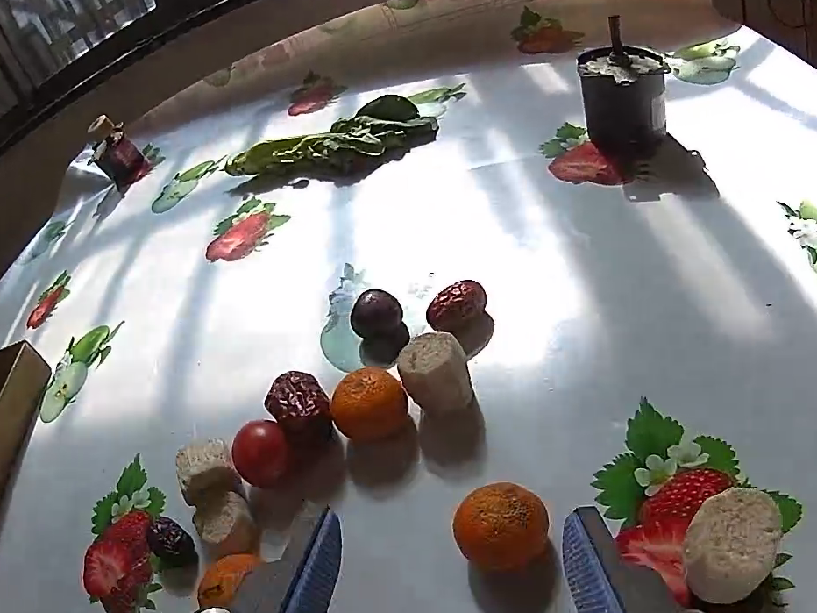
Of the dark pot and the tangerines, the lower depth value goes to the tangerines.
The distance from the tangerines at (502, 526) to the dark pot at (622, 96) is 27.6cm.
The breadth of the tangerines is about 3.2cm.
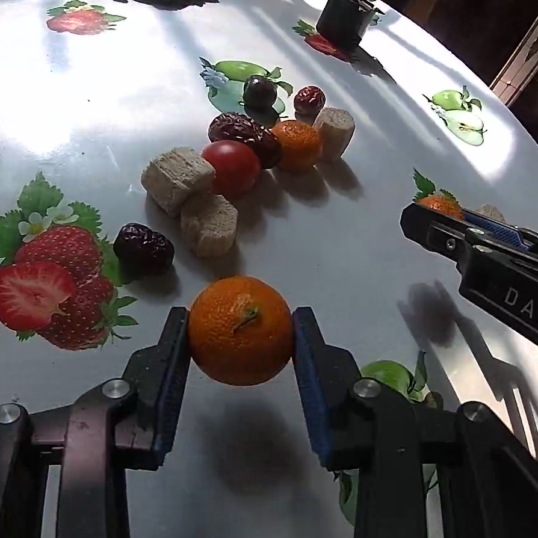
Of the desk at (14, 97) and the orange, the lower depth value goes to the orange.
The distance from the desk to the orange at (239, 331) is 21.3cm.
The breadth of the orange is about 3.2cm.
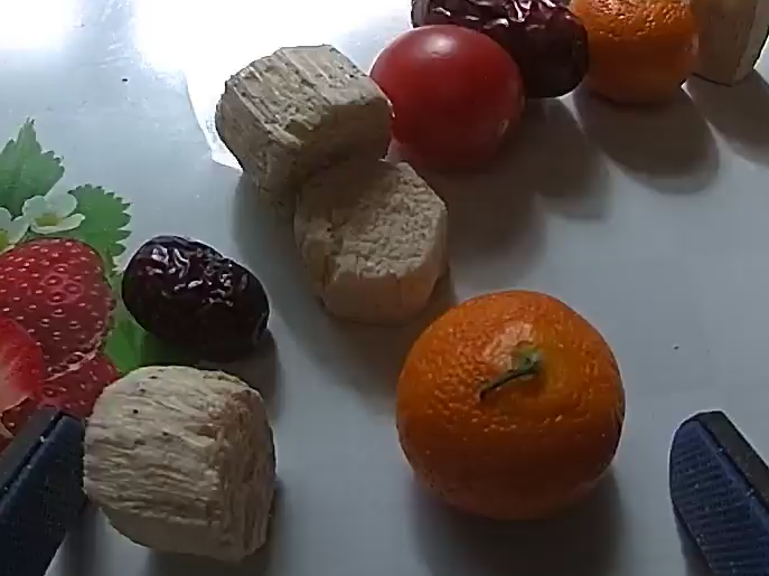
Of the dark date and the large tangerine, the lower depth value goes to the large tangerine.
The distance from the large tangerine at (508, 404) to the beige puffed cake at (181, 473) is 4.5cm.
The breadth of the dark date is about 2.7cm.
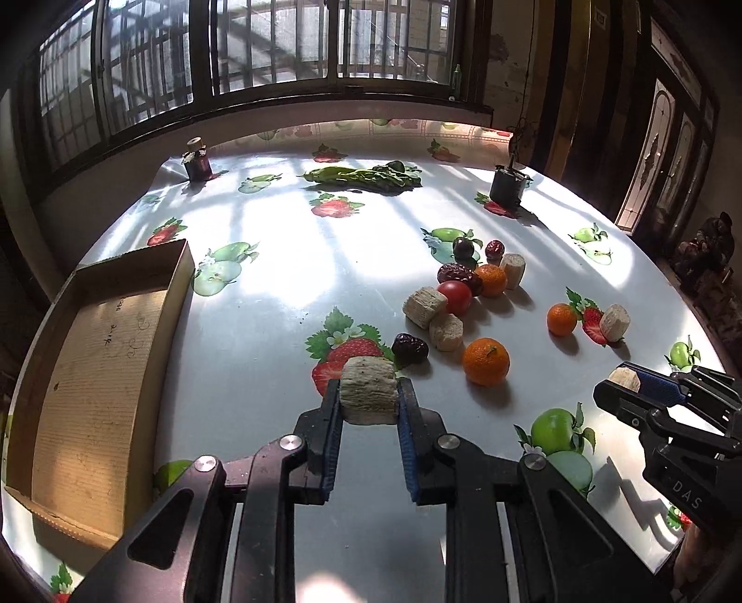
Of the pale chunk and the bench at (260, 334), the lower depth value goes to the pale chunk.
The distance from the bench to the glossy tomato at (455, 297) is 16.5cm.
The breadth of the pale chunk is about 2.1cm.
